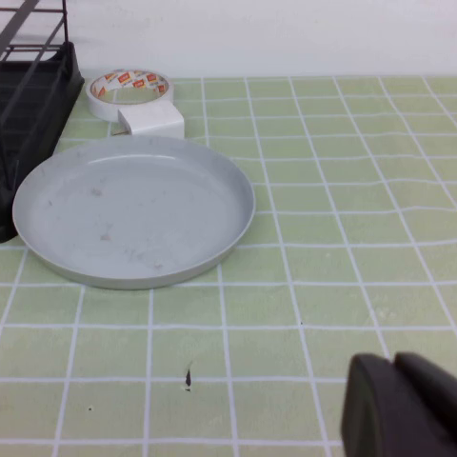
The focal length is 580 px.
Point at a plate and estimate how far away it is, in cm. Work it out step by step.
Position in the image: (126, 211)
Opposite edges: (13, 212), (253, 212)
Apparent size = 253 - 13 = 240 px
True size ~ 18.9 cm
Distance = focal length * true size / apparent size = 580 * 18.9 / 240 = 45.7 cm
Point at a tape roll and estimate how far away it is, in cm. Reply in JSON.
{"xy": [115, 80], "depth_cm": 65.4}
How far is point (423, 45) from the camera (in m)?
0.649
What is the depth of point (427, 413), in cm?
9.2
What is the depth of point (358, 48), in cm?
65.4
